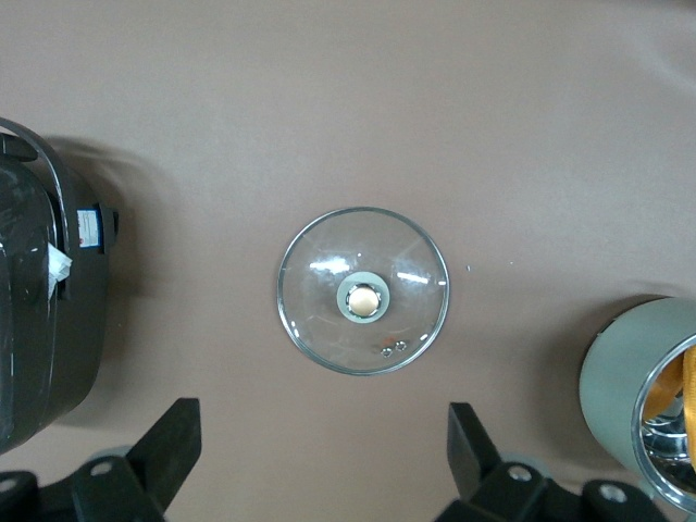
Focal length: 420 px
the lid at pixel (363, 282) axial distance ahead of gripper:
15.2 inches
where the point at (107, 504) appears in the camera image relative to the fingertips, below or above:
below
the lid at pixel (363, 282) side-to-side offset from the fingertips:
1.0 inches to the right
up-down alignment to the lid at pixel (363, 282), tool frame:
0.3 inches up
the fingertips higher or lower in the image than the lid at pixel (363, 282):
lower
